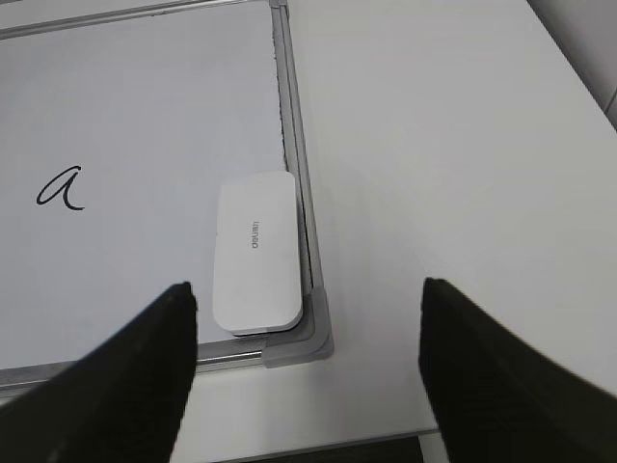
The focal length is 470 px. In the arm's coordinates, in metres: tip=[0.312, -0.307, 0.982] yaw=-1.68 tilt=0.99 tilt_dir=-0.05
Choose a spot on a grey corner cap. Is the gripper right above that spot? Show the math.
Grey corner cap: at (309, 342)
Where the gripper would land: (329, 431)
Gap right in the picture ≈ -0.010 m
Gap up in the picture ≈ 0.052 m
Picture right, in the arm's axes = (cos(yaw), sin(yaw)) = (cos(-1.68), sin(-1.68)) = (-0.109, -0.994)
Picture up, in the arm's axes = (-sin(yaw), cos(yaw)) = (0.994, -0.109)
Move = gap right × picture right + gap up × picture up = -0.010 × (-0.109, -0.994) + 0.052 × (0.994, -0.109) = (0.053, 0.004) m
Goal = tip + move = (0.312, -0.307) + (0.053, 0.004) = (0.365, -0.303) m
Distance to move = √(0.053² + 0.004²) = 0.053 m
Lined up (within 0.02 m)? 0.053 ≥ 0.02, so no
